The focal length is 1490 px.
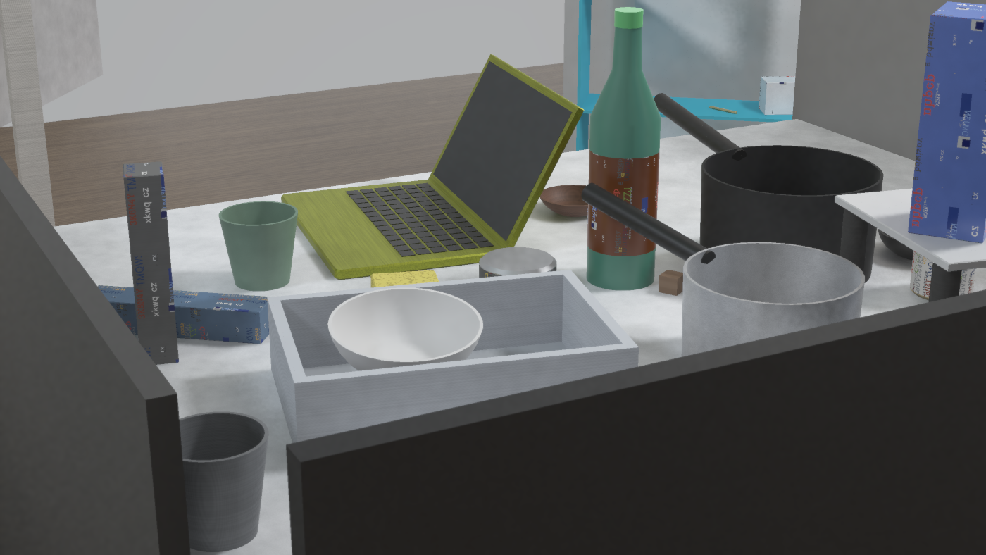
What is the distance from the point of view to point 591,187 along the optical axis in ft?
5.147

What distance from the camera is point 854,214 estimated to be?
1.454 m

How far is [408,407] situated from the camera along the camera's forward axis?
4.123 feet

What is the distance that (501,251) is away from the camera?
164.2 cm

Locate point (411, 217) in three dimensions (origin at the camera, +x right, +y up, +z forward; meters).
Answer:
(-0.100, 0.073, 1.823)

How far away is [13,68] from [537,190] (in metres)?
2.549

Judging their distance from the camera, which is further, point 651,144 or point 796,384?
point 651,144

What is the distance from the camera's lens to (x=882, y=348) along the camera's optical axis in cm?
84.6

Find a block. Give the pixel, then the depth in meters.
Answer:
[670,282], 1.612 meters

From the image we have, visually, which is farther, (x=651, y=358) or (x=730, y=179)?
(x=730, y=179)

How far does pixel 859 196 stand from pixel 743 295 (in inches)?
5.95

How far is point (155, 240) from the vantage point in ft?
4.587

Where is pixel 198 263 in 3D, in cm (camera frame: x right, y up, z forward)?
(-33.8, 1.7, 171.0)

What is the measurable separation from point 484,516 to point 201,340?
80.2cm

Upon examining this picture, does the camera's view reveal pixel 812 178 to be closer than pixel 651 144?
No

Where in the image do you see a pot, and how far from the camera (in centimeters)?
(746, 281), 150.0 centimeters

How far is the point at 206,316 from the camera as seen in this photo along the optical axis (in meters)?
1.488

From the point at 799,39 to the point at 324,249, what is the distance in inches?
36.95

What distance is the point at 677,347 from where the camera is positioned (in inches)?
58.31
